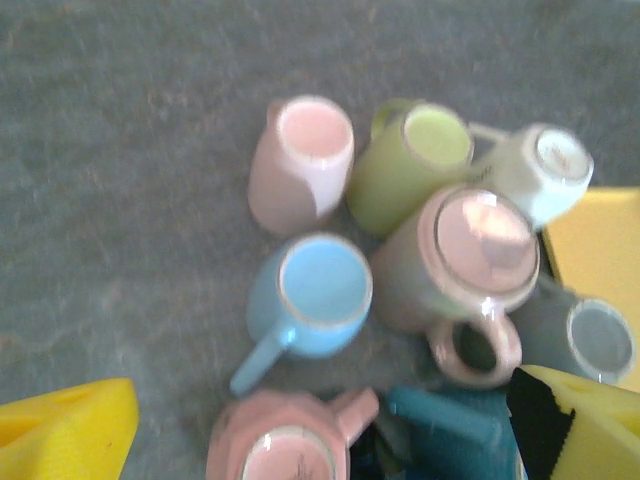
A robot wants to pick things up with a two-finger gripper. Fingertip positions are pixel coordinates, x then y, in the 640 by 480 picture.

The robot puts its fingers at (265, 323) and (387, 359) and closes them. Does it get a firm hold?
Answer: No

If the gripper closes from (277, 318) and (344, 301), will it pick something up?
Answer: No

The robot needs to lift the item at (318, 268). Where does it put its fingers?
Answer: [[237, 307], [368, 332]]

